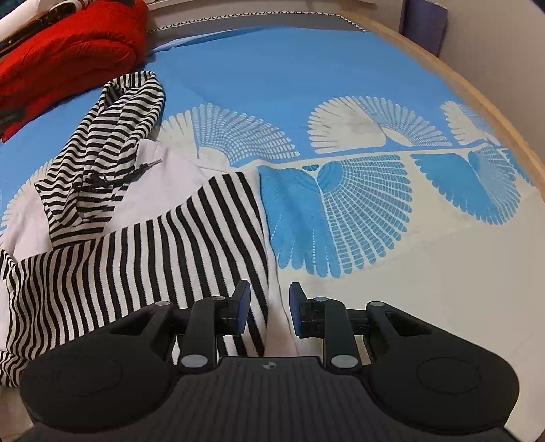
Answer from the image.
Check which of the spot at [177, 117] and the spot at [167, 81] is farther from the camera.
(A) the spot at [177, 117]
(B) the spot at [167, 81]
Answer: B
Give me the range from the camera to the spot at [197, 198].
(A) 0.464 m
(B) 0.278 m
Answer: B
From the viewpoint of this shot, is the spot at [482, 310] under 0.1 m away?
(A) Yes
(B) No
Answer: B
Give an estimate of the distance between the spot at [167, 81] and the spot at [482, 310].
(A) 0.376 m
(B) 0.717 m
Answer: B
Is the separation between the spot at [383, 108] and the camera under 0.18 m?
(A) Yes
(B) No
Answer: B
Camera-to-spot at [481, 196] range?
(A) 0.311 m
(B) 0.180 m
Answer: A
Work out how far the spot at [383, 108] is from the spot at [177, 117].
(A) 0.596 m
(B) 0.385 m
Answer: B
